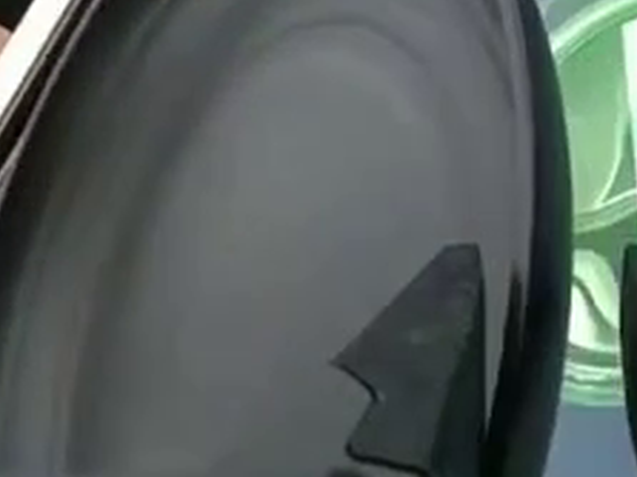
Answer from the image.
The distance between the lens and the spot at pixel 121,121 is 0.221 m.
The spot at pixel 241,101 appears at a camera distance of 0.193 m.
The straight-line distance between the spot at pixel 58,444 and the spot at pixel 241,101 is 0.080 m.
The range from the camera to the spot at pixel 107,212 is 0.220 m.
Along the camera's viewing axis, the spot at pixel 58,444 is 0.206 m out.
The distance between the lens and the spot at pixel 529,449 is 0.089 m.
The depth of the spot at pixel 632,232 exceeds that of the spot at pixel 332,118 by 0.096 m.
